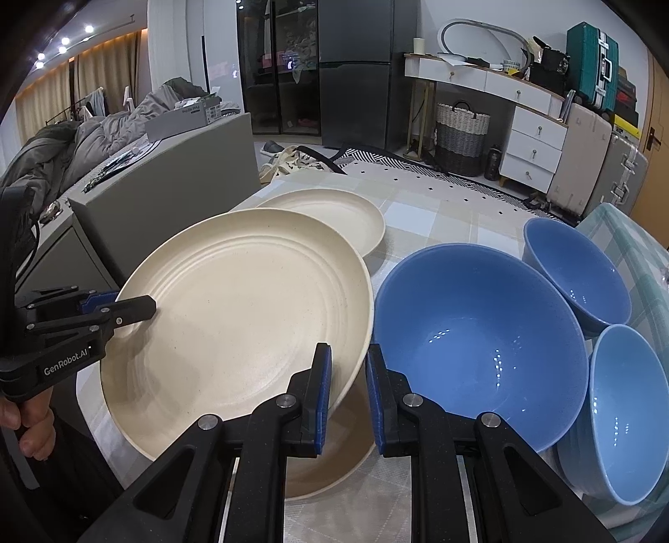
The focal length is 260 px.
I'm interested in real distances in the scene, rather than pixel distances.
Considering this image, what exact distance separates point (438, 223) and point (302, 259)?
0.258 m

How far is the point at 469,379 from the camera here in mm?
182

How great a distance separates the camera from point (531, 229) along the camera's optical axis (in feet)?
0.777

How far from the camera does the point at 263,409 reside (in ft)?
0.231

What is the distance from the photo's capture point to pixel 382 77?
109.4cm

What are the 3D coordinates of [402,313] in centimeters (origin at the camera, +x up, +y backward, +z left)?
(-1.8, -18.8, -4.2)

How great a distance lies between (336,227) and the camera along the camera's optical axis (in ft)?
1.135

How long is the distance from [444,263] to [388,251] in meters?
0.120

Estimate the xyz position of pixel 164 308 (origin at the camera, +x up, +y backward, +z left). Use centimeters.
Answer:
(-1.5, -16.5, 14.3)

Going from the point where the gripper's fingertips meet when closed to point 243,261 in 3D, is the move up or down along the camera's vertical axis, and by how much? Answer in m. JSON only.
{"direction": "up", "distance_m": 0.057}

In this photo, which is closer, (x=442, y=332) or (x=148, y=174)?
(x=442, y=332)

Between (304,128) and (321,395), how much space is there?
80.64 inches

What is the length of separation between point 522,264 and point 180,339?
0.895ft

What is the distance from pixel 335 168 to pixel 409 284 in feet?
3.767

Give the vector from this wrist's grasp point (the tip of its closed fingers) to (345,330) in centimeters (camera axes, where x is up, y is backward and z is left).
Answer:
(1.4, -1.1, 0.1)

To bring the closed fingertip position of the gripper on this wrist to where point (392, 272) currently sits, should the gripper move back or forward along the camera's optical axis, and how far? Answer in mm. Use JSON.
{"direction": "forward", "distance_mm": 47}

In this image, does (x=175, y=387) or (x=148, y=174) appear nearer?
(x=175, y=387)

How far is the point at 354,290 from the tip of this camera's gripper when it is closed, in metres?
0.041

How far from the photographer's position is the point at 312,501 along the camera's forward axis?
13.5 cm

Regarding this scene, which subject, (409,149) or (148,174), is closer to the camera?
(148,174)

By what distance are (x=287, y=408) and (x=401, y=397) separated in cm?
3.7

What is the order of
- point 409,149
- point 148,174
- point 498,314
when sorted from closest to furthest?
point 498,314 → point 148,174 → point 409,149

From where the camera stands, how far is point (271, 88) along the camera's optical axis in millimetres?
1467

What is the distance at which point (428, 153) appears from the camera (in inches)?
58.14

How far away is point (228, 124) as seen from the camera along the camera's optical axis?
431mm

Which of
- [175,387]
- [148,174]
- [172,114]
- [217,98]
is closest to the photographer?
[175,387]

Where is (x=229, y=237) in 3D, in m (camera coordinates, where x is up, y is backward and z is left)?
(0.043, -0.195, 0.097)
